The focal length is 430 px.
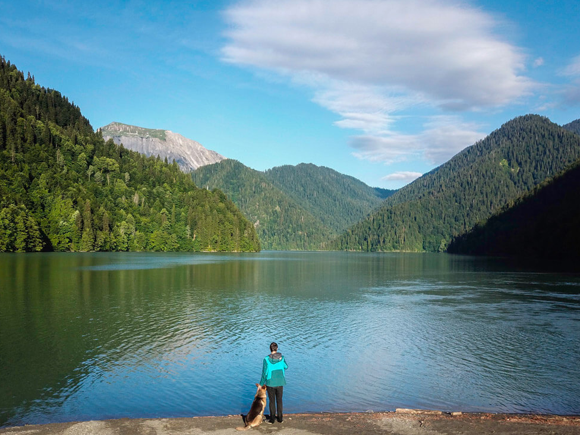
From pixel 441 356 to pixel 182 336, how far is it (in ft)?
76.0

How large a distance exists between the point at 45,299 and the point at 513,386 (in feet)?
182

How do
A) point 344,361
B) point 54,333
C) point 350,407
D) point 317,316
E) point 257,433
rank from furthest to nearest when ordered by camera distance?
point 317,316 > point 54,333 > point 344,361 > point 350,407 > point 257,433

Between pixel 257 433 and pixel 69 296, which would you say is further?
pixel 69 296

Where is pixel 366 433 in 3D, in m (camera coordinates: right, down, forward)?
(3.24, 9.13, 18.03)

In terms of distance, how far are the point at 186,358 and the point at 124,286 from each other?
4713 cm

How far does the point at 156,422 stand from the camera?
64.1ft

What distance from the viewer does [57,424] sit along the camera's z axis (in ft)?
63.7

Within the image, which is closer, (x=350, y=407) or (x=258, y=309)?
(x=350, y=407)

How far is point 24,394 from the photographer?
24520 millimetres

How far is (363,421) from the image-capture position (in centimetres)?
1989

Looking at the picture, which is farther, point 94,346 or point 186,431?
point 94,346

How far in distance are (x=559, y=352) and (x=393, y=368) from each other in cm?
1535

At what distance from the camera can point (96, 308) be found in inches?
2069

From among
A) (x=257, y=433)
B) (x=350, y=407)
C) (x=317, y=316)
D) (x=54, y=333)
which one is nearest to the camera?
(x=257, y=433)

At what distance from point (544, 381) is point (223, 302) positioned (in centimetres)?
4323

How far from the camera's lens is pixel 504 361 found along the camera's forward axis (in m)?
33.4

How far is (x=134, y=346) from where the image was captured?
36.3 meters

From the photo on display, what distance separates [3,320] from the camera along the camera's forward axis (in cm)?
4353

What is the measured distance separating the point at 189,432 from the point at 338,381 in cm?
1286

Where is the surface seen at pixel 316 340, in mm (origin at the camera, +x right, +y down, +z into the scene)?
(2492, 11621, 40399)

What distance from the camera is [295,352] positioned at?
35.9 meters

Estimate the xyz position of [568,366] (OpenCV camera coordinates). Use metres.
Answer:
(20.60, 11.05, 31.69)
